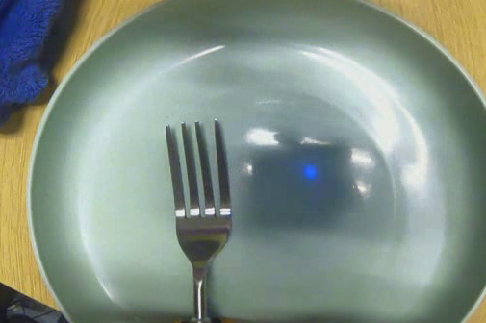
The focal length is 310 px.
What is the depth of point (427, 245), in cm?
10.5
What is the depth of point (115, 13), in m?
0.142
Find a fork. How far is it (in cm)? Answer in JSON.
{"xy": [205, 220], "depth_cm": 13.3}
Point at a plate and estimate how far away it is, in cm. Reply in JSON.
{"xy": [354, 265], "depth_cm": 12.1}
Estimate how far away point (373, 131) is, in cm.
11.3
